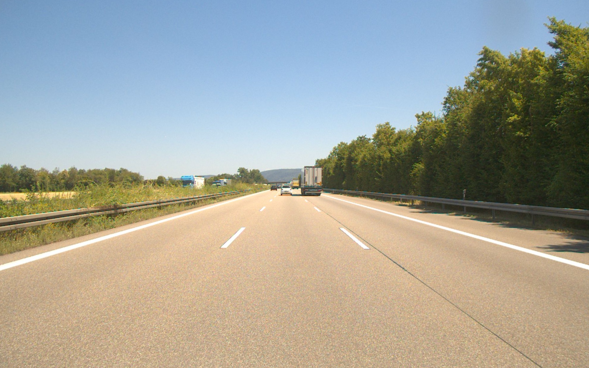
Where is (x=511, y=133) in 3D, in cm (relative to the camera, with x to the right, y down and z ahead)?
(1123, -248, 2646)

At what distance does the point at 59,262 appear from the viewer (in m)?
10.0

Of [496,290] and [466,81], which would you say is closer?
[496,290]

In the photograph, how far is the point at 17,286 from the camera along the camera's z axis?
7729 mm

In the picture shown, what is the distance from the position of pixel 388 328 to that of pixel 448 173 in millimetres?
31683

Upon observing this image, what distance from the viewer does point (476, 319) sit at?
19.4 feet

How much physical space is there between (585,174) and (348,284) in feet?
48.6

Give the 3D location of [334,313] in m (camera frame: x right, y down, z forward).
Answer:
(0.48, 1.47, 6.13)

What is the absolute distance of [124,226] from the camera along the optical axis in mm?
18593

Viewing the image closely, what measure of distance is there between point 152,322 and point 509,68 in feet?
90.2

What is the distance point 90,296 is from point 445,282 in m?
5.34

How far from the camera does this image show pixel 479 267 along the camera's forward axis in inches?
380

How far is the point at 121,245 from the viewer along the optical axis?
1290 cm

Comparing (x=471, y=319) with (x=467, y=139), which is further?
(x=467, y=139)

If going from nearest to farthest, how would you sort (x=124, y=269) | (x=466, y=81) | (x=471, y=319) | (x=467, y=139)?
(x=471, y=319), (x=124, y=269), (x=467, y=139), (x=466, y=81)

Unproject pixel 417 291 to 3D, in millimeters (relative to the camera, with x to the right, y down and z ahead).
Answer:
(1792, 1497, 7458)

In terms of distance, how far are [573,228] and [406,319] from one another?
15494mm

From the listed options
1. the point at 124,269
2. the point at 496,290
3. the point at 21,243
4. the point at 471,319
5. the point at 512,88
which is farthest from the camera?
the point at 512,88

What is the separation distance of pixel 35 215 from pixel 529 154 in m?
21.2

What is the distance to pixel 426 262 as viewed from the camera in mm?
10397

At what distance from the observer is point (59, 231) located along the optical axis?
48.9 feet

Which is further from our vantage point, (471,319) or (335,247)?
(335,247)

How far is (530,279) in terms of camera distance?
28.2 feet
